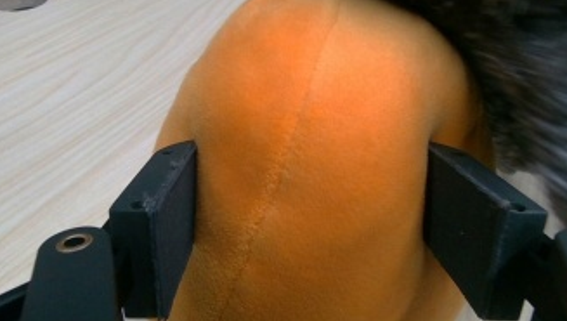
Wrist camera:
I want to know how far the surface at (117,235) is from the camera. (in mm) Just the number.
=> 68
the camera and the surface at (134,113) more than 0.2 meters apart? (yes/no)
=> Yes.
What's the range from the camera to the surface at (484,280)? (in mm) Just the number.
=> 74
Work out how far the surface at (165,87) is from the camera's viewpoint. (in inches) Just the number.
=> 10.9
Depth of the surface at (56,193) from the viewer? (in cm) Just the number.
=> 20.5
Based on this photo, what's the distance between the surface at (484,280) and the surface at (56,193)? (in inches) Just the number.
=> 8.3
